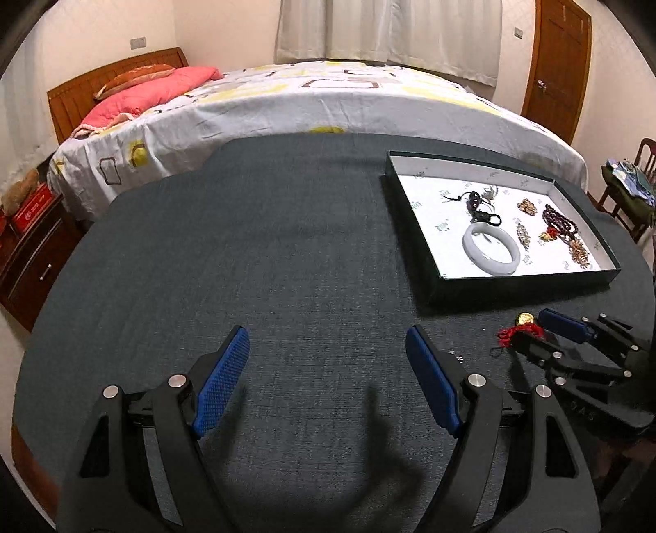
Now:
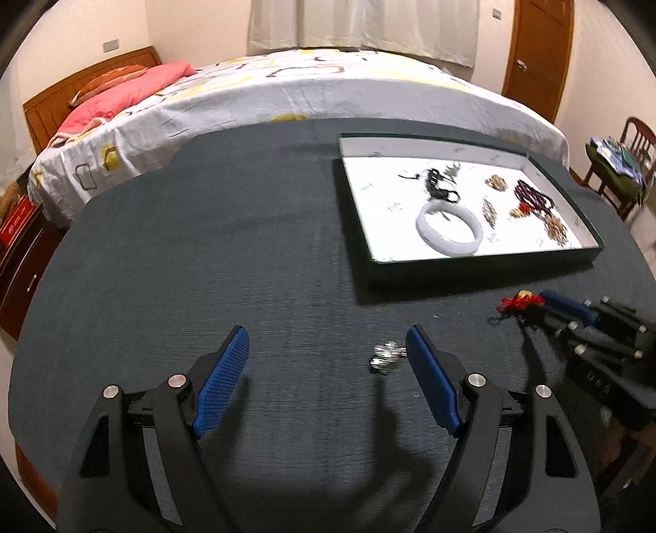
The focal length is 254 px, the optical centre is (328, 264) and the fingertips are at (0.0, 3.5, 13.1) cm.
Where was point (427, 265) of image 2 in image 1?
[476, 282]
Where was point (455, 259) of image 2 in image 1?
[497, 278]
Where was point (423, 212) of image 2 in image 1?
[469, 233]
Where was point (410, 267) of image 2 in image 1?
[464, 284]
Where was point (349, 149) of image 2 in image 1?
[398, 167]
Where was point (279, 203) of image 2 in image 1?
[320, 214]
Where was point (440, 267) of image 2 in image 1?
[484, 285]
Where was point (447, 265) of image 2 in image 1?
[489, 283]
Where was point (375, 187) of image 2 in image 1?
[423, 207]
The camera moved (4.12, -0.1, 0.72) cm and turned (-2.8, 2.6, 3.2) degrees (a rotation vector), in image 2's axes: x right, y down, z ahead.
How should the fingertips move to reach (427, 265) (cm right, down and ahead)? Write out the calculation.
Same point in image 1: (476, 282)
Lens distortion: too large to triangulate
Depth by eye ≈ 16.1 cm
Right of the camera ≈ 6.6 cm
Down from the camera ≈ 0.0 cm
From the fingertips = (right, down, depth) - fingertips = (6.6, 0.0, 16.1) - (0.0, 3.5, 13.1) = (6.6, -3.5, 3.0) cm
Between the fingers? no
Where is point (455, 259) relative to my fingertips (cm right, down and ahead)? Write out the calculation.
Same point in image 1: (497, 278)
Lens distortion: too large to triangulate
Depth by eye ≈ 15.8 cm
Right of the camera ≈ 8.7 cm
Down from the camera ≈ -0.4 cm
From the fingertips = (right, down, depth) - fingertips = (8.7, -0.4, 15.8) - (0.0, 3.5, 13.1) = (8.7, -3.9, 2.7) cm
Between the fingers? no
